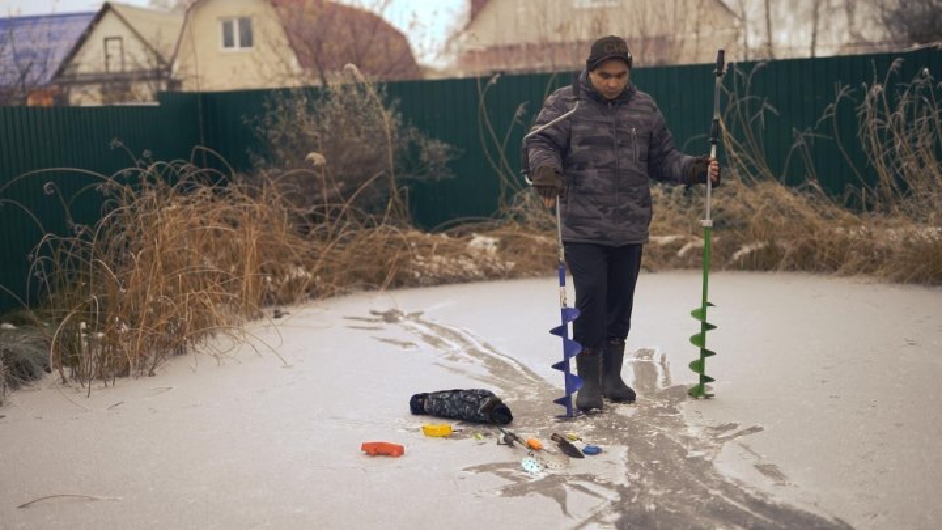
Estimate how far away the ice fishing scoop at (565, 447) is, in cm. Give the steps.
Edges: (552, 433), (581, 458)
Physical size ≈ 15.9 cm
Size in the image = √((581 - 552)² + (458 - 433)²) = 38 px
Focal length ≈ 980 px
Distance from the camera = focal length · physical size / size in the image = 980 · 15.9 / 38 = 410.1 cm
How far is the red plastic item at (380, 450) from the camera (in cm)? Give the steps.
Edges: (360, 448), (404, 450)
Physical size ≈ 18.5 cm
Size in the image = √((404 - 360)² + (450 - 448)²) = 44 px
Distance from the camera = focal length · physical size / size in the image = 980 · 18.5 / 44 = 412.0 cm
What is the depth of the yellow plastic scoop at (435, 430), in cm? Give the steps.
Edges: (421, 430), (453, 430)
Physical size ≈ 14.4 cm
Size in the image = 453 - 421 = 32 px
Distance from the camera = focal length · physical size / size in the image = 980 · 14.4 / 32 = 441.0 cm
